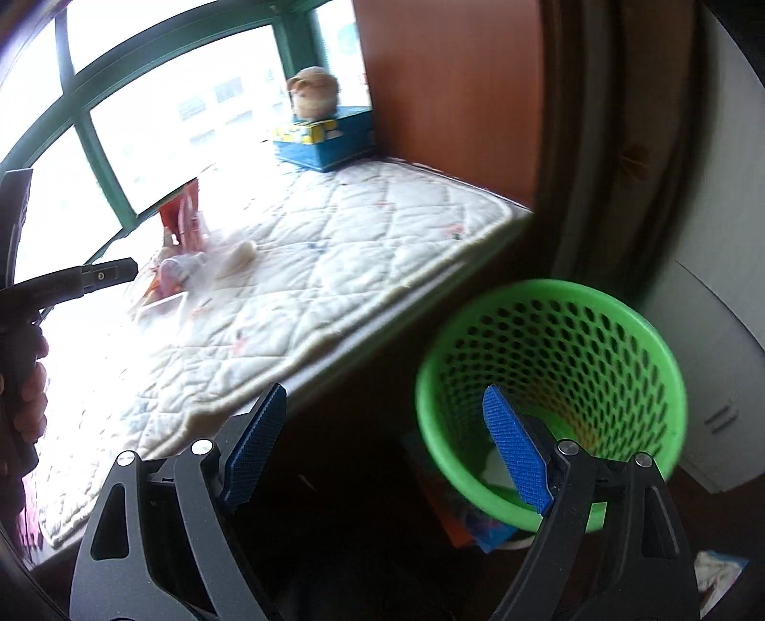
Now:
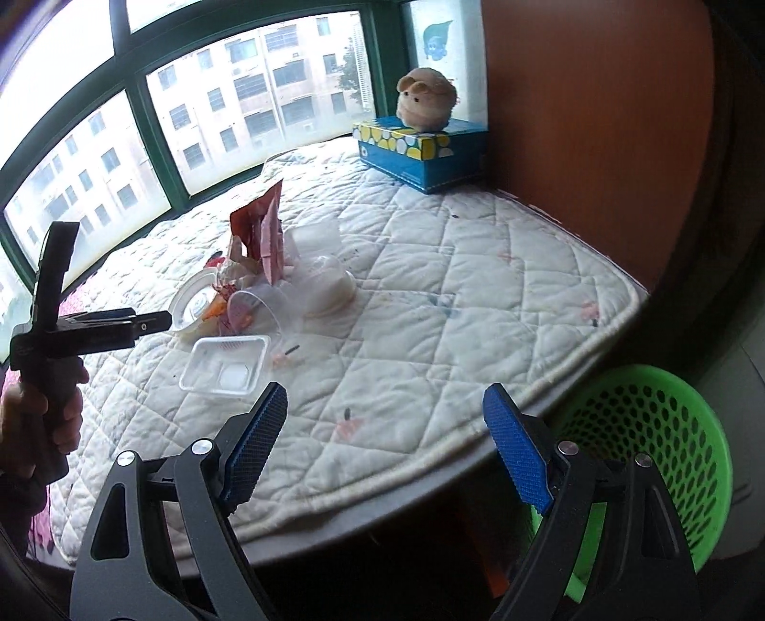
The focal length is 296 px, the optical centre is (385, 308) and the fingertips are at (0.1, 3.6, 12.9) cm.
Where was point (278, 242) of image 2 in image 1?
[197, 223]
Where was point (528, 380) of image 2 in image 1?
[383, 287]
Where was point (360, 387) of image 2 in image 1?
[249, 314]
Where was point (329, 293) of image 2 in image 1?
[234, 256]
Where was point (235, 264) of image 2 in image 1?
[166, 248]
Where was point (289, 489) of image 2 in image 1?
[193, 396]
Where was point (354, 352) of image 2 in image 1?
[249, 294]
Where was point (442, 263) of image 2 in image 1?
[324, 219]
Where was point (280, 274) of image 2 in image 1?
[196, 246]
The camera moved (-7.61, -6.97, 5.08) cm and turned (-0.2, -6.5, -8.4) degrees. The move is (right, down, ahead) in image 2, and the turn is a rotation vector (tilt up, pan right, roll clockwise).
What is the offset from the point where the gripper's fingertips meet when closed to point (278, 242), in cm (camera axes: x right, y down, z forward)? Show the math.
Same point in image 1: (197, 223)
Lens distortion: too large to triangulate
Estimated depth ≈ 24.4 cm
Right of the camera ≈ -9.4 cm
Down from the camera ≈ -5.9 cm
Offset = (right, down, depth) − fingertips = (-9.4, -5.9, 24.4) − (0.1, 3.6, 12.9) = (-9.5, -9.5, 11.5) cm
Is that point where the fingertips would close? no
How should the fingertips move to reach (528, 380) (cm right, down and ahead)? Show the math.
Same point in image 1: (383, 287)
Lens distortion: too large to triangulate
Estimated depth ≈ 19.5 cm
Right of the camera ≈ 10.5 cm
Down from the camera ≈ 5.3 cm
Offset = (right, down, depth) − fingertips = (10.5, 5.3, 19.5) − (0.1, 3.6, 12.9) = (10.4, 1.7, 6.6) cm
Is that point where the fingertips would close? no
